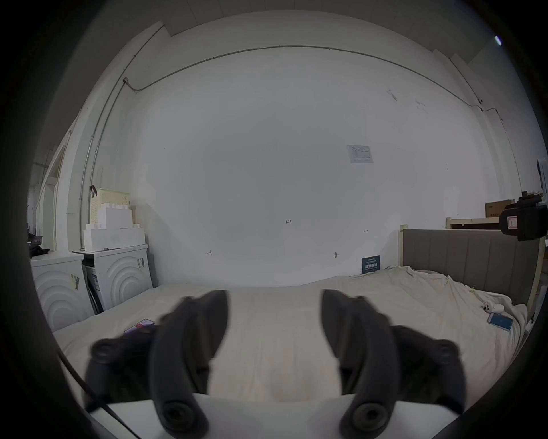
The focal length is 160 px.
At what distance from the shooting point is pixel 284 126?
121.2cm

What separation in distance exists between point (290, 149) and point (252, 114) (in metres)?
0.492

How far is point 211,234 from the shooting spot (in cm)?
121.7

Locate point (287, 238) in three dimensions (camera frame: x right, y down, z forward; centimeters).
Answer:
(9.8, 13.7, 118.5)

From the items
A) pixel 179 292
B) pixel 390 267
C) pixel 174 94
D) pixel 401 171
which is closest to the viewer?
pixel 179 292

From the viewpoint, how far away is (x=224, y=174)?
4.013ft

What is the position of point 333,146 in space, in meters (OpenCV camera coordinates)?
(0.485, -0.607, 1.189)

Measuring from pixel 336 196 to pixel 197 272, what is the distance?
50.49 inches

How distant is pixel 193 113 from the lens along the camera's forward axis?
1.259 metres

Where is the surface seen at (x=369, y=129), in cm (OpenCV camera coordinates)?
(87.5, -84.1, 117.8)

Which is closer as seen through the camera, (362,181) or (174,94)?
(362,181)

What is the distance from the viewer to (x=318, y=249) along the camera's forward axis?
1.171 meters

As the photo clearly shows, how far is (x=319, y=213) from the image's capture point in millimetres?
1180

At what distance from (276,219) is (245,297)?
596 millimetres

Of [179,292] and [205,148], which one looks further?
[205,148]

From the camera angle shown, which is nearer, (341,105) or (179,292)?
(179,292)

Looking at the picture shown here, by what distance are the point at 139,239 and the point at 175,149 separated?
89.5 centimetres

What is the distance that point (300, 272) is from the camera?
46.03 inches

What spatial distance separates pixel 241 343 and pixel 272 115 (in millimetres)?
1556

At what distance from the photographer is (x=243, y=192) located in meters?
1.212

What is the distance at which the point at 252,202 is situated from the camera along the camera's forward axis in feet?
3.957

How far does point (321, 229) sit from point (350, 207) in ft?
0.950

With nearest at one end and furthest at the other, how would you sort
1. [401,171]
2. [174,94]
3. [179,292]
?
[179,292] < [401,171] < [174,94]
